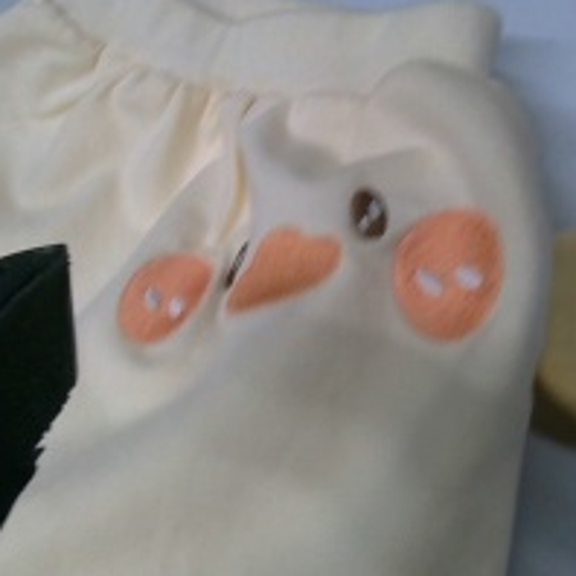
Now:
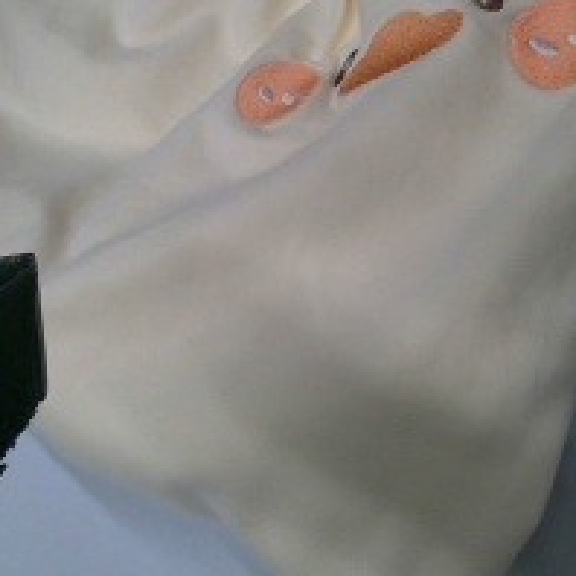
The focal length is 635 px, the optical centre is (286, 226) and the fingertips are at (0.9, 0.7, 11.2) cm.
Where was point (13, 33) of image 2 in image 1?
out of view
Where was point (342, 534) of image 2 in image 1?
out of view
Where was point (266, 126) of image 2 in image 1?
[150, 348]
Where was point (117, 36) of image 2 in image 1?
[14, 196]
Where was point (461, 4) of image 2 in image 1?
[340, 231]
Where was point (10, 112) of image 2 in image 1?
out of view
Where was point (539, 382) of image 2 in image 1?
out of view
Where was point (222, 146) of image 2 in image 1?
[103, 377]
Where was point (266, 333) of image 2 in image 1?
out of view
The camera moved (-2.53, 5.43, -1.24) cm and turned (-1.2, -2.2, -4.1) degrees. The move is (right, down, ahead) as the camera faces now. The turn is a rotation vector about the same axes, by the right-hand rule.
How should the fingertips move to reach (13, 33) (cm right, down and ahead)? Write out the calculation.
In image 1: out of view, so can't triangulate
Estimated depth ≈ 27.1 cm
Right of the camera ≈ -11.8 cm
Down from the camera ≈ -8.3 cm
From the fingertips = (right, down, depth) − fingertips = (-11.8, -8.3, 27.1) − (0.9, 0.7, 11.2) = (-12.7, -9.0, 15.9) cm
Between the fingers? no
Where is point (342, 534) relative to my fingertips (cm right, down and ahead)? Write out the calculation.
In image 1: out of view, so can't triangulate
Estimated depth ≈ 12.6 cm
Right of the camera = (x − centre x) × depth / focal length = (342 − 286) × 12.6 / 635 = 1.1 cm
Down from the camera = (y − centre y) × depth / focal length = (534 − 226) × 12.6 / 635 = 6.1 cm
From the fingertips = (right, down, depth) − fingertips = (1.1, 6.1, 12.6) − (0.9, 0.7, 11.2) = (0.2, 5.4, 1.4) cm
Between the fingers? no
